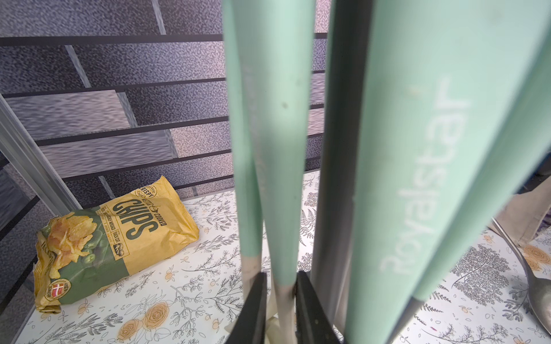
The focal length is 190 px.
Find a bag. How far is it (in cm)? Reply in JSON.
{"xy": [98, 244], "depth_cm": 34.5}
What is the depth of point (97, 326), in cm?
31.8
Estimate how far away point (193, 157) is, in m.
0.553
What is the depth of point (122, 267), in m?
0.355
